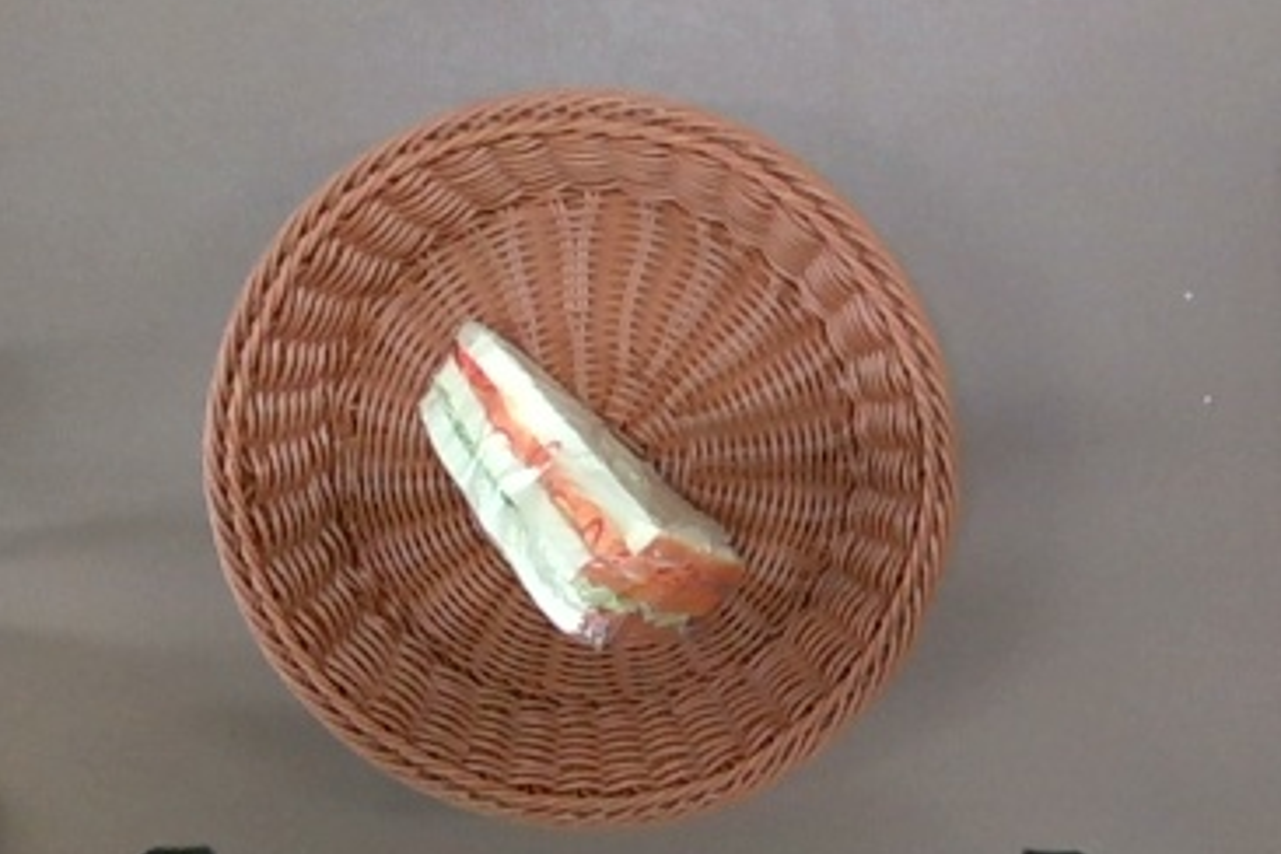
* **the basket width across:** 29.2 centimeters
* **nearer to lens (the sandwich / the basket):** The sandwich
